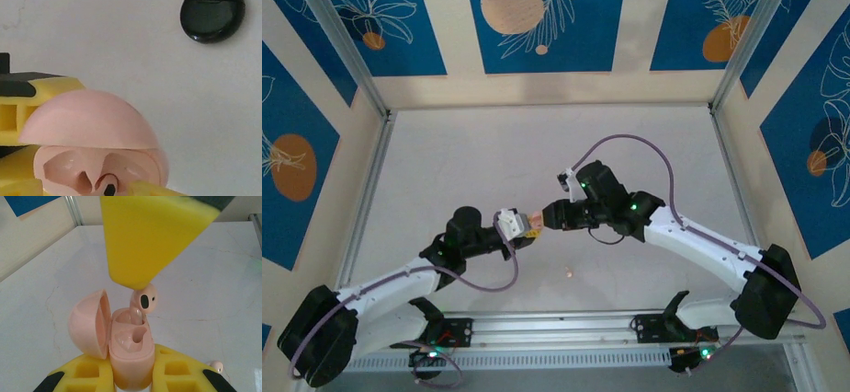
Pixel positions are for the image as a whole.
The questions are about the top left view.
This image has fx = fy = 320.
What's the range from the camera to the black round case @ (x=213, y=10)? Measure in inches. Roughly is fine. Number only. 10
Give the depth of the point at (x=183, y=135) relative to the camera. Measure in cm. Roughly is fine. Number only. 28
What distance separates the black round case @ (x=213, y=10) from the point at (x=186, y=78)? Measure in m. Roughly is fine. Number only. 0.06
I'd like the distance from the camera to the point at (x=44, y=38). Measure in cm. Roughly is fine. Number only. 39
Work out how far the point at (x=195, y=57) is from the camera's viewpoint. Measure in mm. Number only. 281
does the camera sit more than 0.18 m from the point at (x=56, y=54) Yes.
